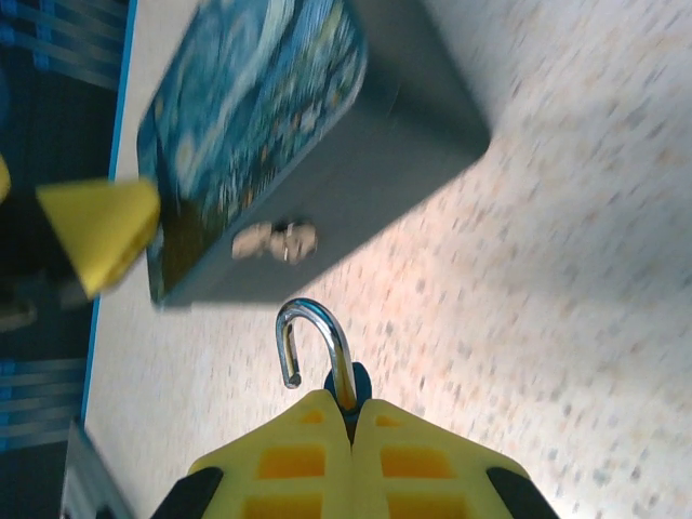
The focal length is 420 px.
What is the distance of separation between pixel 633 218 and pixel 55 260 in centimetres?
24.6

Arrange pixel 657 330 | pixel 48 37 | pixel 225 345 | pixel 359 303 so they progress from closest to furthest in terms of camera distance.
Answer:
pixel 657 330, pixel 359 303, pixel 225 345, pixel 48 37

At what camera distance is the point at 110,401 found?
0.508 meters

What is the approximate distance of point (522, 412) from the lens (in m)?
0.151

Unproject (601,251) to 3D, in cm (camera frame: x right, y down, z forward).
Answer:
(8.3, -0.4, 13.7)

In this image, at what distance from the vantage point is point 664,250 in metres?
0.125

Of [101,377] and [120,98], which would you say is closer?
[101,377]

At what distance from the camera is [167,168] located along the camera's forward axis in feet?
0.728

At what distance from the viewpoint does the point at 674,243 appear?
0.123 m

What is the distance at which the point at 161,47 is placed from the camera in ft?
1.584

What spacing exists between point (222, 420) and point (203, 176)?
0.196m

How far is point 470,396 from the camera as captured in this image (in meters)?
0.166

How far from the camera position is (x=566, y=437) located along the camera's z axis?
140 mm

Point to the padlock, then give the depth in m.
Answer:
[343,362], 0.087 m

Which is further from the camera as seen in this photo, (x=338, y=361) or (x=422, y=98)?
(x=422, y=98)

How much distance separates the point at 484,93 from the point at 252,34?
9.6 centimetres

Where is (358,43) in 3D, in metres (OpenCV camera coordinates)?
(0.003, -0.063, 0.120)

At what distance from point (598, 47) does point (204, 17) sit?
0.170 meters
